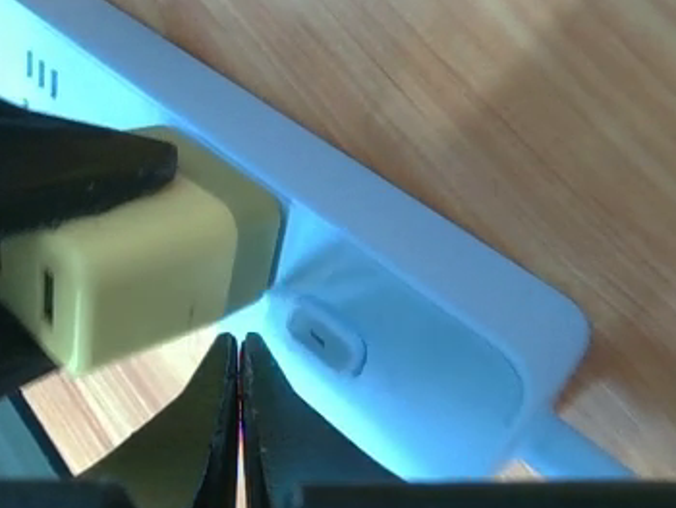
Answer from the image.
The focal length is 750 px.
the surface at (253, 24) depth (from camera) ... 170 millimeters
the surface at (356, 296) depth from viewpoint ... 138 millimeters
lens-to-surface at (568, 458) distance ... 142 millimeters
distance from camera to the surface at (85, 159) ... 124 millimeters
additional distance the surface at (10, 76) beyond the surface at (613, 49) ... 76 millimeters
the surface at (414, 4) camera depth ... 141 millimeters
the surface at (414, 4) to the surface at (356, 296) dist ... 55 millimeters
